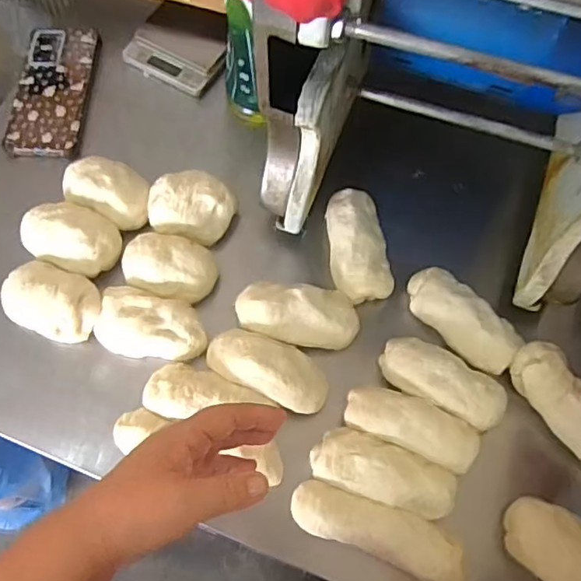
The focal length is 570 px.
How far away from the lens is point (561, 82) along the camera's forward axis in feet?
1.092

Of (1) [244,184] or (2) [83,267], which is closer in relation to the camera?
(2) [83,267]

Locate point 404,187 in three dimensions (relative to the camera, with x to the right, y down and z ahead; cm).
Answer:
(11.7, -10.5, 62.6)

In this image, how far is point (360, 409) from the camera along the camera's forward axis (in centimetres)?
47.1

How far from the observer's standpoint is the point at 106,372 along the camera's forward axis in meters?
0.509

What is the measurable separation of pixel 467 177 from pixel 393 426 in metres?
0.291

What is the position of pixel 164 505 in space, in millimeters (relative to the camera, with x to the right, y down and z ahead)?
(-67, 114, 292)

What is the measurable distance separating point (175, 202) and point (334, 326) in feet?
0.617

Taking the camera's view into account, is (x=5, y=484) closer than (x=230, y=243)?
No

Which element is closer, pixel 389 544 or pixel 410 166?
pixel 389 544

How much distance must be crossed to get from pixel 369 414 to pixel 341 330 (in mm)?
78

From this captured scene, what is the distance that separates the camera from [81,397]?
0.501m

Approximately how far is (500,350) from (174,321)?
277 mm

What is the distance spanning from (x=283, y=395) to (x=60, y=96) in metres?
0.414

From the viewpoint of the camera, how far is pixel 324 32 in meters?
0.340

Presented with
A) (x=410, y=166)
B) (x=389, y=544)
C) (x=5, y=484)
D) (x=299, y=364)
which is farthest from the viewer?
(x=5, y=484)

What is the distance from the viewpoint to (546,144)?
0.480m

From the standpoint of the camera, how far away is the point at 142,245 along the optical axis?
51.7 centimetres

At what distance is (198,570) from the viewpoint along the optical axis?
3.669ft

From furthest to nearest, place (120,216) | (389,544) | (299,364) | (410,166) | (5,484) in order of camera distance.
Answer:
1. (5,484)
2. (410,166)
3. (120,216)
4. (299,364)
5. (389,544)

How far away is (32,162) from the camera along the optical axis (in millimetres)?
613

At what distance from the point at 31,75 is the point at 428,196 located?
45.1 cm

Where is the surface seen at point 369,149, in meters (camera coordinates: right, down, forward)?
(0.079, -0.141, 0.608)
